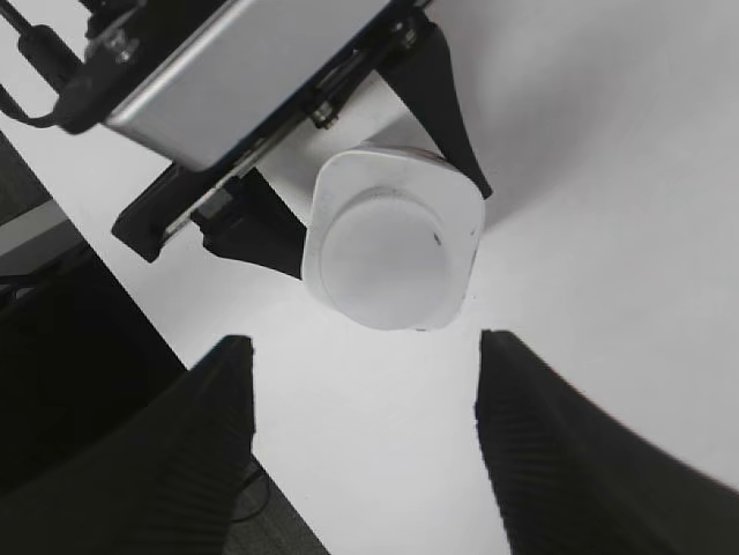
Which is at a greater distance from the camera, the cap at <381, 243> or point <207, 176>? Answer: Point <207, 176>
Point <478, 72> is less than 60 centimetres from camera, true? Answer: Yes
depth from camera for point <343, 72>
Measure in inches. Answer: 7.9 inches
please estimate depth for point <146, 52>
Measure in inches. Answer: 4.8 inches
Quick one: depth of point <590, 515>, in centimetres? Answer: 6.8 centimetres
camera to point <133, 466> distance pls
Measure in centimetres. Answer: 7.2 centimetres
